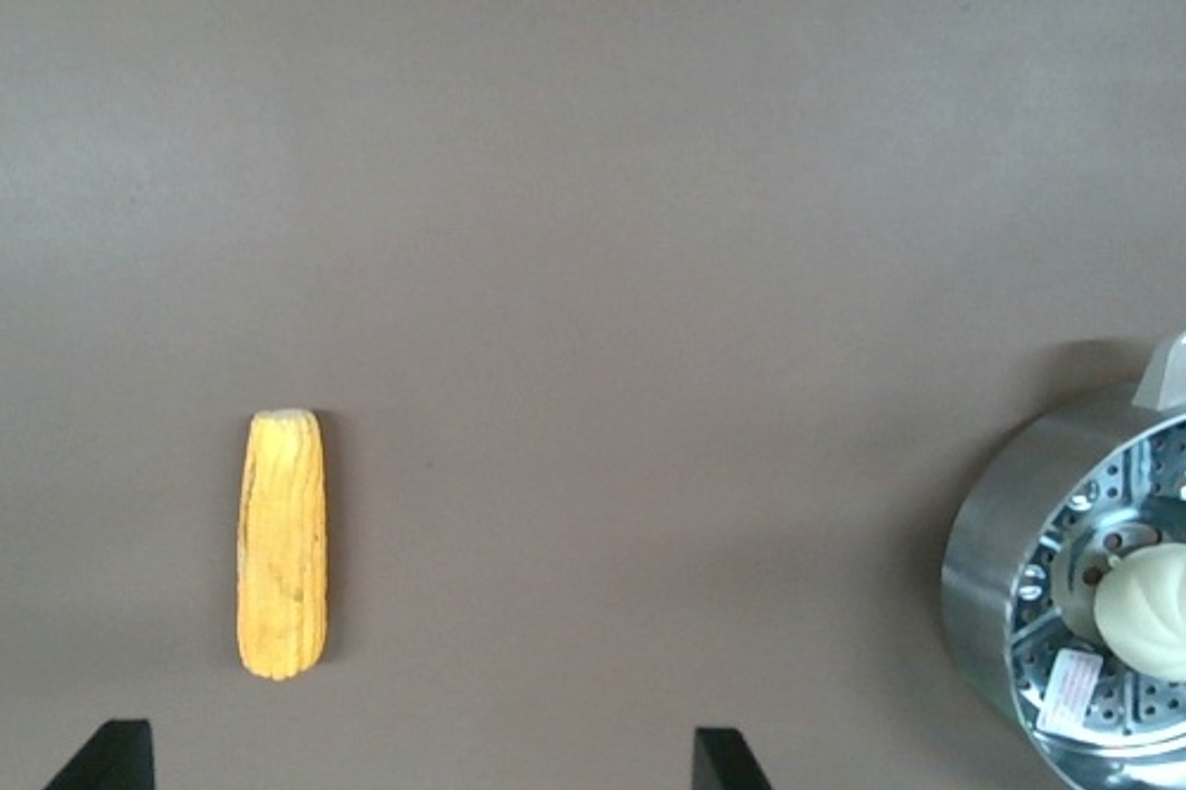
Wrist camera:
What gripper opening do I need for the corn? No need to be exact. 49mm
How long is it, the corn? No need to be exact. 157mm
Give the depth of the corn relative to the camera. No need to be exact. 509mm
